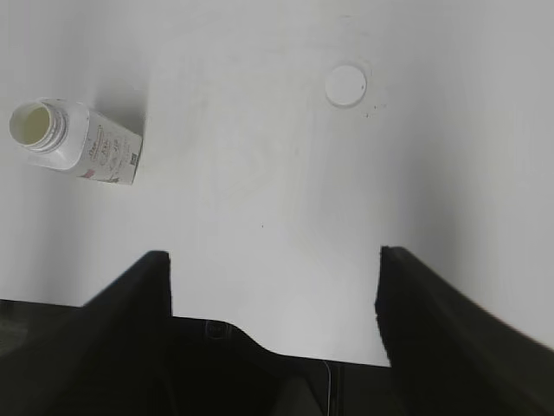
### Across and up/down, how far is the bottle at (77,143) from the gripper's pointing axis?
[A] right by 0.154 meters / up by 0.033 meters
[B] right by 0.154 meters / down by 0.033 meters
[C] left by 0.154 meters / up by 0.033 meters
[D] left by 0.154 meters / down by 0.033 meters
D

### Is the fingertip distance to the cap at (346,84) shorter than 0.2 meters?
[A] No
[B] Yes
A

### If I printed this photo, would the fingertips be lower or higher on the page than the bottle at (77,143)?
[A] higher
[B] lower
B

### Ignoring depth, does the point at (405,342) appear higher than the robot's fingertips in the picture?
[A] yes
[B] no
B

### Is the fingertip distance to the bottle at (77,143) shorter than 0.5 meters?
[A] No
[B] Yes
B

